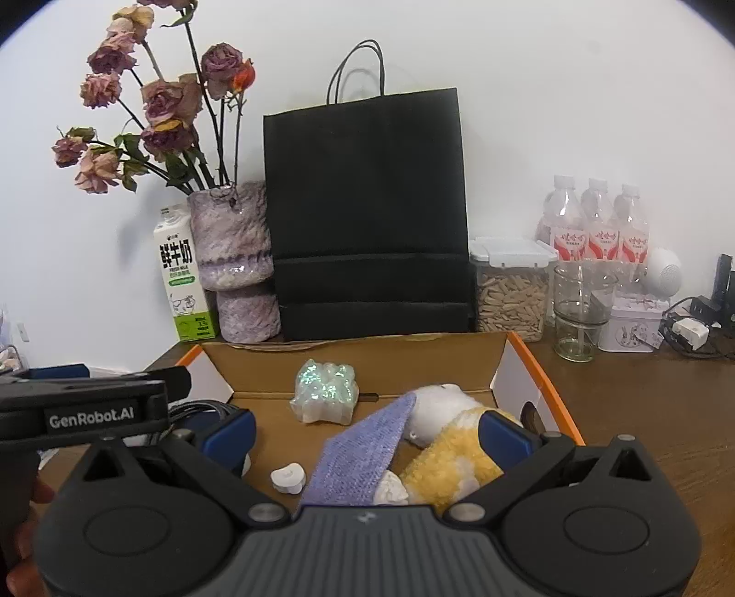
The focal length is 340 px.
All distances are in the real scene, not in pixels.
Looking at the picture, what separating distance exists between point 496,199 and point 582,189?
141 millimetres

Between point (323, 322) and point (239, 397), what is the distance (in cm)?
15.6

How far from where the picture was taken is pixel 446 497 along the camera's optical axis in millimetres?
180

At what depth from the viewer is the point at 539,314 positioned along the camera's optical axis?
0.41 metres

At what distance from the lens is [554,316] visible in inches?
15.89

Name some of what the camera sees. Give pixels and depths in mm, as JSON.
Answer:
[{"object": "open cardboard box", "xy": [524, 368], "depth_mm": 269}, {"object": "iridescent packet", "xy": [326, 391], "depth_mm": 294}, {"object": "plush toy", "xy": [455, 459], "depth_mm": 197}]

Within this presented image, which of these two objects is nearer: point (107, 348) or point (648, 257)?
point (648, 257)

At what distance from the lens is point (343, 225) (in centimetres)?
40.9

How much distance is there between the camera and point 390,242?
40.6 centimetres

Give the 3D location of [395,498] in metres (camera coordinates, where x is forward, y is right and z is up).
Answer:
(0.176, 0.015, -0.093)

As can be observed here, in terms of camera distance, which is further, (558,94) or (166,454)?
(558,94)

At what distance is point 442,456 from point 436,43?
1.746 feet

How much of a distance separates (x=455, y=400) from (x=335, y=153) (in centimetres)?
31.4

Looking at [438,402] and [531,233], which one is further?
[531,233]

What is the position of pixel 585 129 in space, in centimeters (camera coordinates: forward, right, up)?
(37.3, 33.1, 30.9)

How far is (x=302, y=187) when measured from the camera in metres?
0.40

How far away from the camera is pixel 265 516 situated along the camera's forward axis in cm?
5.4

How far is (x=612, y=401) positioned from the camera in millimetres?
293
